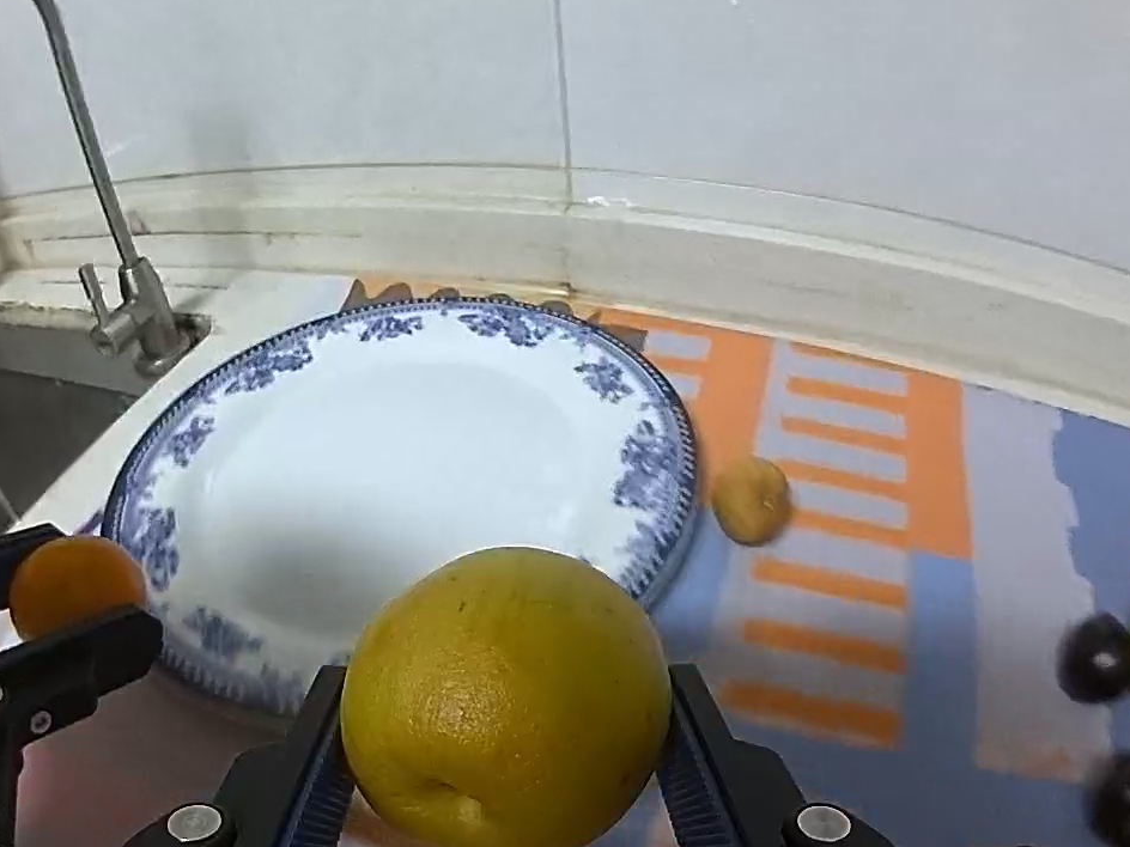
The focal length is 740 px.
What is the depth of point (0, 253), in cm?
52.6
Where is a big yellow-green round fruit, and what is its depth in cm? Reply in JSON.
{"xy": [505, 694], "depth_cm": 9.2}
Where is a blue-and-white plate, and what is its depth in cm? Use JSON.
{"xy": [372, 445], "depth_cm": 28.4}
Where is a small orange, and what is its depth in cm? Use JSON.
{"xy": [66, 580], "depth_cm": 14.5}
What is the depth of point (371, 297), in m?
0.369
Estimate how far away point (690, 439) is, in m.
0.254
